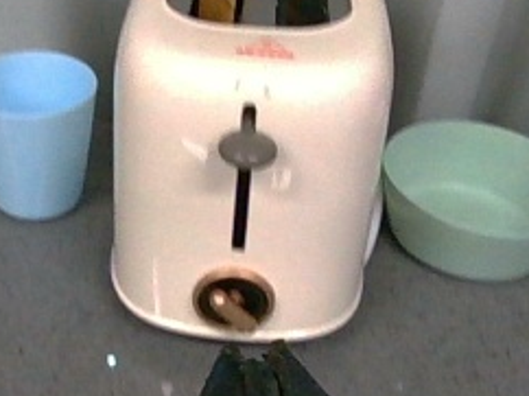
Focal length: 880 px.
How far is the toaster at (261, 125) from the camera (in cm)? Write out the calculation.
Actual span ≈ 12.1 cm
Opposite edges: (114, 124), (385, 127)
Span in the image = √((385 − 114)² + (127 − 124)²) = 271 px
Distance from the camera = focal length × actual span / span in the image = 880 × 12.1 / 271 = 39.3 cm
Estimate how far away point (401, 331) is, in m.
0.47
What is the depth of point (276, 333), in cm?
43.2
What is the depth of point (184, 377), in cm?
43.9
